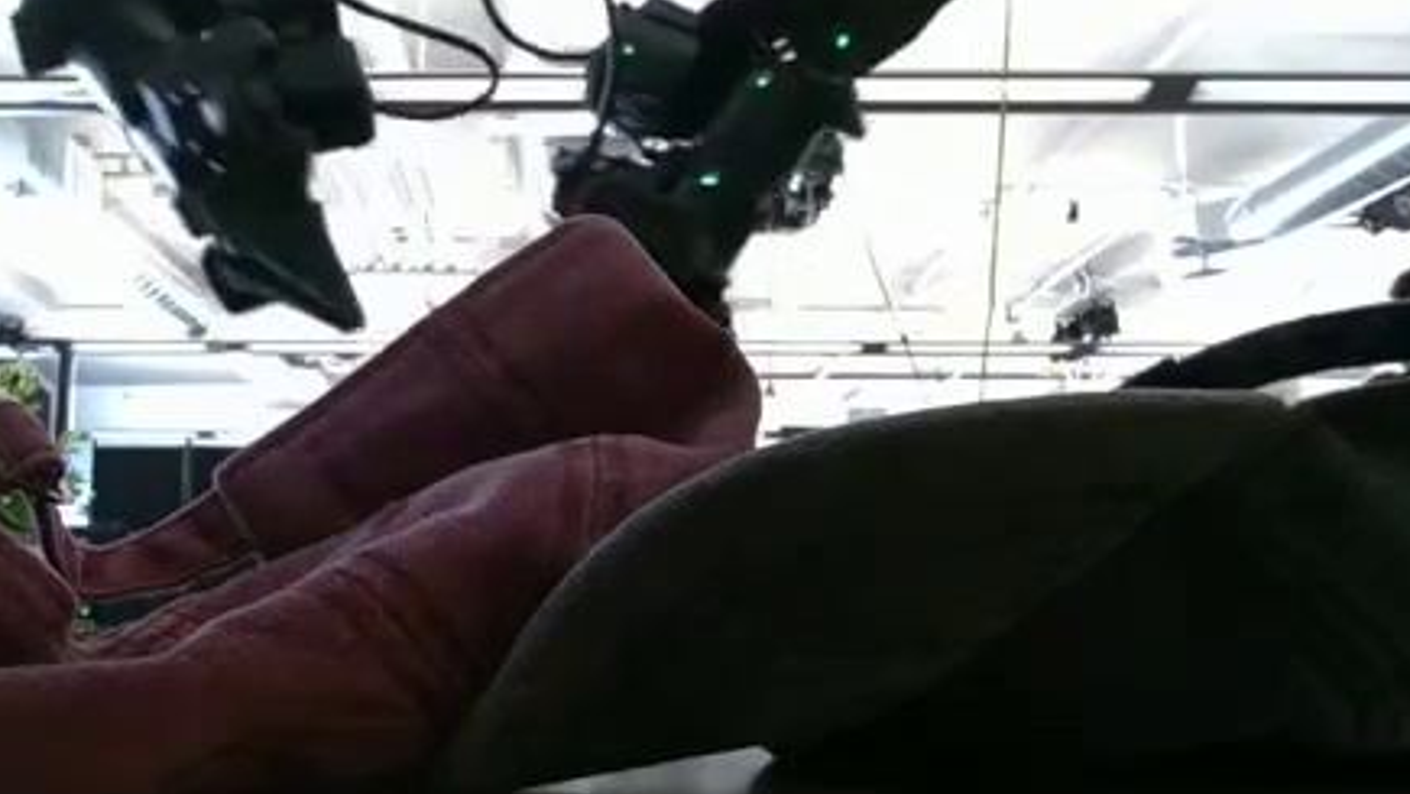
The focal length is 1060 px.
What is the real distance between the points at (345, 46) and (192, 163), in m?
0.093
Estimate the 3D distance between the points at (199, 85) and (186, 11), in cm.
13.3
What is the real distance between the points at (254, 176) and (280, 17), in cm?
12.3
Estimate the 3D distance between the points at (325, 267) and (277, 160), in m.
0.053
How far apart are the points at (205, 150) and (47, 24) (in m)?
0.119
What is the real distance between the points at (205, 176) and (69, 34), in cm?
13.1
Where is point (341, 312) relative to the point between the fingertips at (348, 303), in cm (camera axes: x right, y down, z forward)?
-0.5, 0.3, 0.9
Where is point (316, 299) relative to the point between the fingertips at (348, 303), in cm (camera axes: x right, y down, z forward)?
-1.7, -0.3, 1.0
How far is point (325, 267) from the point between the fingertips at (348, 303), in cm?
2.1
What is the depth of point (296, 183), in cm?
47.7
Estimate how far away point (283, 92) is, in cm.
49.9
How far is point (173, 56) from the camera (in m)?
0.416
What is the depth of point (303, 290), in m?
0.503
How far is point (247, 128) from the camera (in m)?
0.465
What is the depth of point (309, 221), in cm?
47.7
